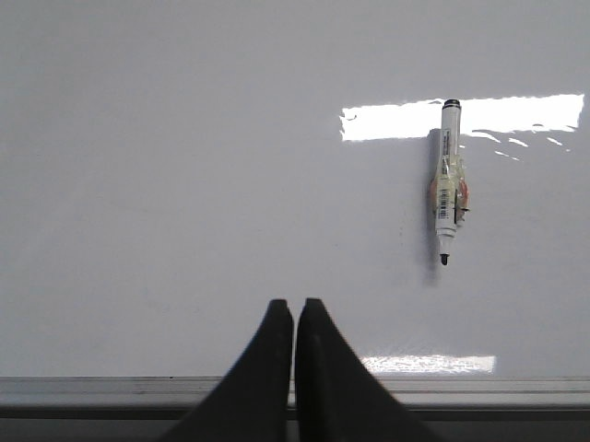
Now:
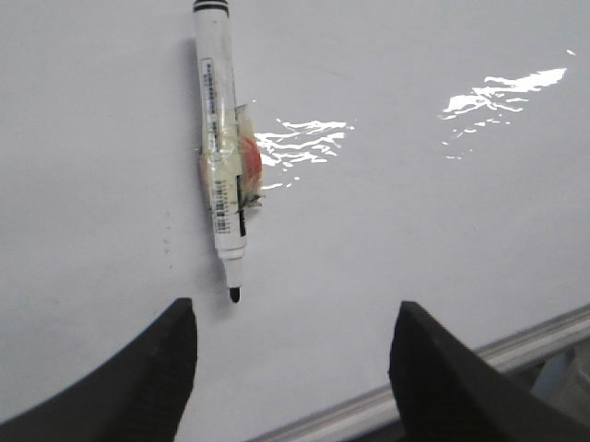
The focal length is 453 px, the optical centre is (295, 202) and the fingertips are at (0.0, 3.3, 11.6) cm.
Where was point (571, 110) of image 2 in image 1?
out of view
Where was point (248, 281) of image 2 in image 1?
[453, 258]
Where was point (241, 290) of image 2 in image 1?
[449, 259]
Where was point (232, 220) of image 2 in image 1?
[450, 212]
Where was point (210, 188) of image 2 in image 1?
[438, 195]
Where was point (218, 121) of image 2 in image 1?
[449, 158]
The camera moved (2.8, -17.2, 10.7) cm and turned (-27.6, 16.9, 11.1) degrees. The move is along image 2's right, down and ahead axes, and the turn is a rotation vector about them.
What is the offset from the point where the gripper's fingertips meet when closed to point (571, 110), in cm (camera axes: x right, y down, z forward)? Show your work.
Same point in image 1: out of view, so can't triangulate
Estimated depth ≈ 26.9 cm
Right of the camera ≈ 16.1 cm
Down from the camera ≈ -5.4 cm
From the fingertips = (right, down, depth) - fingertips = (16.1, -5.4, 26.9) - (0.0, 3.3, 11.6) = (16.1, -8.7, 15.3) cm
Would the fingertips close on that exact spot? no
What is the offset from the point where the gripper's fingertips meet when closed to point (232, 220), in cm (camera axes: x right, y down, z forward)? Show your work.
Same point in image 1: (450, 212)
Lens distortion: small
Corrected for the turn = (450, 212) rotated by (27.6, -16.9, -11.1) degrees = (295, -37)
Shift in y = -37 - 220 = -257 px
Pixels from centre = -37 - 202 = -239 px
Depth = (focal length * move down - pixels from centre * move ahead) / shift = (453 * (-17.2) - (-239) * 10.7) / (-257) = (-7791.6 - (-2557.3)) / (-257) = -5234.3 / (-257) = 20.4 cm
Right of the camera = (x - centre x) * depth / focal length = (232 - 295) * 20.4 / 453 = -2.8 cm
Down from the camera = (y - centre y) * depth / focal length = (220 - 202) * 20.4 / 453 = 0.8 cm
From the fingertips = (right, down, depth) - fingertips = (-2.8, 0.8, 20.4) - (0.0, 3.3, 11.6) = (-2.8, -2.5, 8.8) cm
Would the fingertips close on that exact spot? no
